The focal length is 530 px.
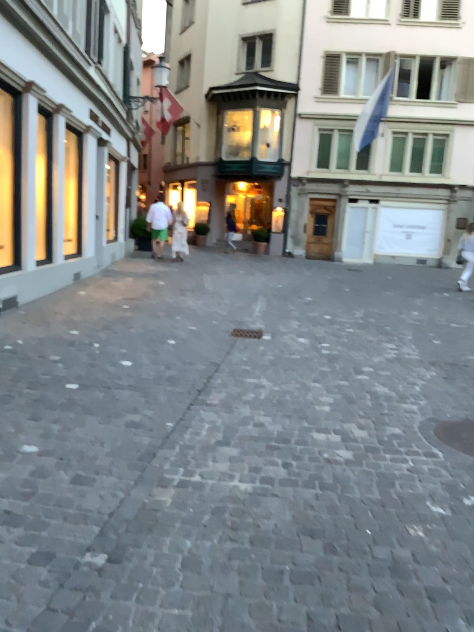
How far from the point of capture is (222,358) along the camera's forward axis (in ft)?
15.9

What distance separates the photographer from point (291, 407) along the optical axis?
3.72 meters

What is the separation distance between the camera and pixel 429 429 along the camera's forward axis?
3.42 metres

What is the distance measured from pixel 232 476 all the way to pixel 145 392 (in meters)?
1.41

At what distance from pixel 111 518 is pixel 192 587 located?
1.86 ft

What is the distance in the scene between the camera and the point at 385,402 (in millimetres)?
3891

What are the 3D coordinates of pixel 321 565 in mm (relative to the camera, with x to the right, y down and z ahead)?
(320, 966, 2000)

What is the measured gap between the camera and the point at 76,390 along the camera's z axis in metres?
3.83

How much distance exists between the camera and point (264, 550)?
207 cm

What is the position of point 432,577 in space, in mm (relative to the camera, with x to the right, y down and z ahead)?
(725, 994, 1964)

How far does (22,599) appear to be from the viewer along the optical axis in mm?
1750

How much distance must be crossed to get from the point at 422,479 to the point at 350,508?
55 centimetres

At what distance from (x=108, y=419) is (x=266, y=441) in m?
1.00

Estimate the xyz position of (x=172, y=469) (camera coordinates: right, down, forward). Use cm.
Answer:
(-33, 83, 275)

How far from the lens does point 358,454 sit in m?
3.01

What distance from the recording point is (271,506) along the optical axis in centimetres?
241

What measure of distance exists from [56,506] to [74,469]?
0.34 m
